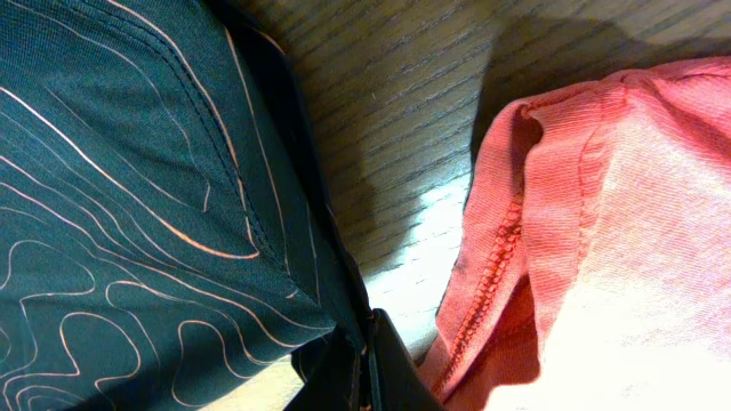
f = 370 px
By my estimate, the surface at (102,329) is 170 mm from the camera.
By my estimate, the surface at (337,367) is 66 mm from the camera.
By my estimate, the surface at (51,87) is 100 mm from the camera.
By my estimate, the surface at (223,339) is 151 mm from the camera.
By my estimate, the surface at (133,256) is 133 mm from the camera.
By my estimate, the surface at (571,367) is 134 mm from the camera.
